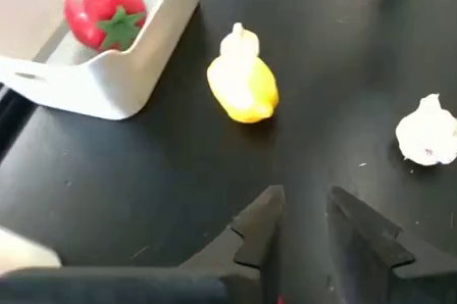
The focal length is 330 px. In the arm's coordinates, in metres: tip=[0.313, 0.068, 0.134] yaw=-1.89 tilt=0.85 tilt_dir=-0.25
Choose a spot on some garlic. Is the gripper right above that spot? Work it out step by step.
Garlic: at (429, 132)
Where the gripper would land: (311, 269)
Error right in the image ≈ 0.090 m
Error up in the image ≈ 0.085 m
Image right, in the arm's axes = (cos(yaw), sin(yaw)) = (cos(-1.89), sin(-1.89)) = (-0.314, -0.949)
Image up, in the arm's axes = (-sin(yaw), cos(yaw)) = (0.949, -0.314)
Move = error right × image right + error up × image up = 0.090 × (-0.314, -0.949) + 0.085 × (0.949, -0.314) = (0.052, -0.112) m
Target = tip + move = (0.313, 0.068) + (0.052, -0.112) = (0.365, -0.044) m
Distance to move = √(0.052² + (-0.112)²) = 0.123 m
Lined up (within 0.02 m)? 0.123 ≥ 0.02, so no
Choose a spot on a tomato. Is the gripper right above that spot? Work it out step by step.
Tomato: at (105, 10)
Where the gripper would land: (311, 269)
Error right in the image ≈ -0.165 m
Error up in the image ≈ 0.202 m
Image right, in the arm's axes = (cos(yaw), sin(yaw)) = (cos(-1.89), sin(-1.89)) = (-0.314, -0.949)
Image up, in the arm's axes = (-sin(yaw), cos(yaw)) = (0.949, -0.314)
Move = error right × image right + error up × image up = -0.165 × (-0.314, -0.949) + 0.202 × (0.949, -0.314) = (0.244, 0.093) m
Target = tip + move = (0.313, 0.068) + (0.244, 0.093) = (0.557, 0.161) m
Distance to move = √(0.244² + 0.093²) = 0.261 m
Lined up (within 0.02 m)? 0.261 ≥ 0.02, so no
